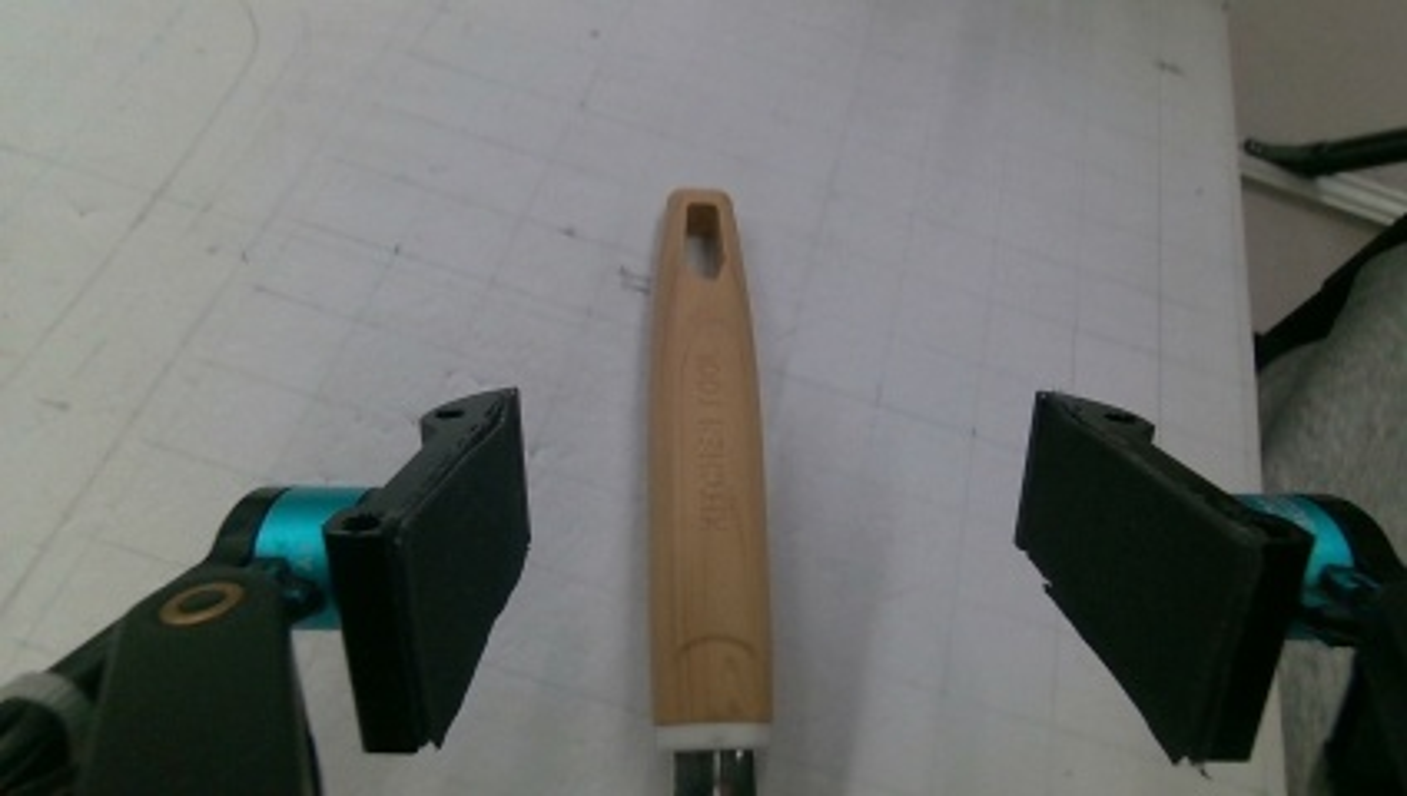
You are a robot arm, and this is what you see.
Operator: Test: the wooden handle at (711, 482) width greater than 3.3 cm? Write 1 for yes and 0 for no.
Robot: 0
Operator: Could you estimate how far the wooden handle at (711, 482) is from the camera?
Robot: About 13.7 cm
